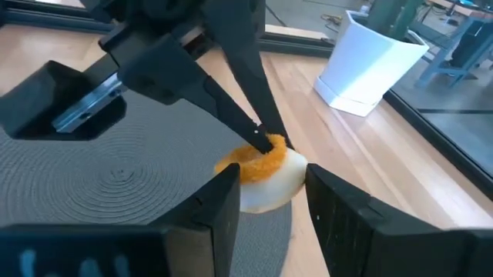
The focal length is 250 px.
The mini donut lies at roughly 11 centimeters from the camera.
